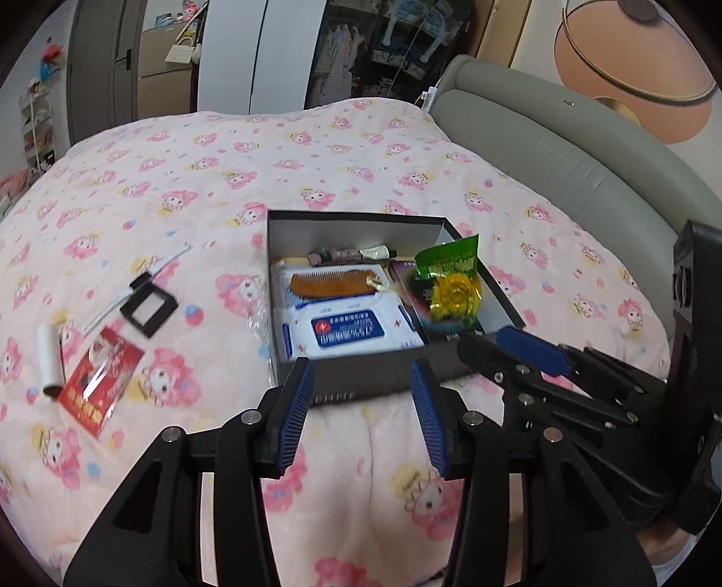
Question: The surface at (472, 135) is less than 30 inches from camera, true?
Answer: no

Question: Distance, the surface at (233, 183) to the surface at (498, 114)? In inches, please. No need to be exact.
Answer: I'd say 42 inches.

Question: Judge whether the box at (374, 374) lies more than 6 inches away from the camera.
Answer: yes

